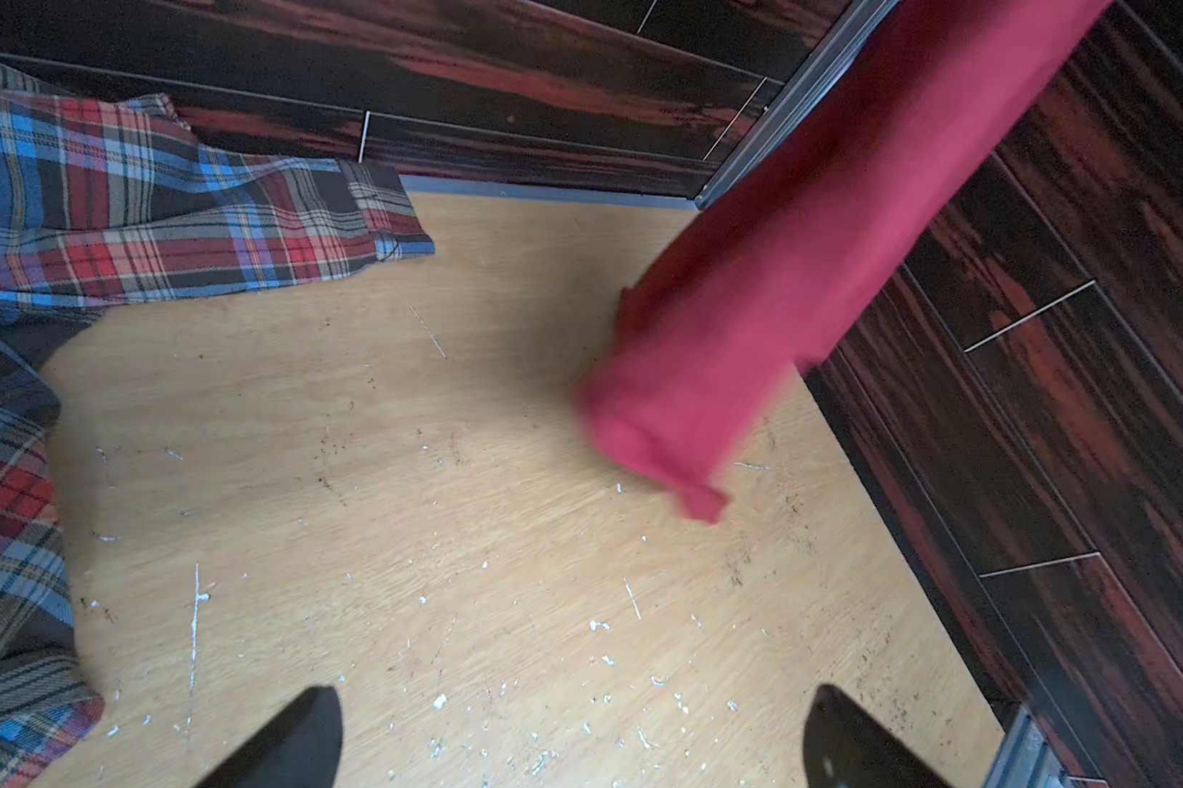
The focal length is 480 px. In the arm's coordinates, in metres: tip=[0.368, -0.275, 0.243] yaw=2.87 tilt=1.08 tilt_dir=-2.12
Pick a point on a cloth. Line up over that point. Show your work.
Cloth: pixel (43, 205)
Where the gripper would land: (358, 740)
Offset right in the picture ≈ -0.232 m
Offset up in the picture ≈ 0.255 m
Picture right, in the arm's axes = (cos(yaw), sin(yaw)) = (cos(2.87), sin(2.87)) = (-0.963, 0.268)
Picture up, in the arm's axes = (-sin(yaw), cos(yaw)) = (-0.268, -0.963)
Move = offset right * picture right + offset up * picture up = -0.232 * (-0.963, 0.268) + 0.255 * (-0.268, -0.963) = (0.155, -0.308) m
Target = tip + move = (0.368, -0.275) + (0.155, -0.308) = (0.523, -0.583) m
Distance to move = sqrt(0.155^2 + (-0.308)^2) = 0.345 m
Lined up before the move (within 0.02 m)? 0.345 >= 0.02, so no
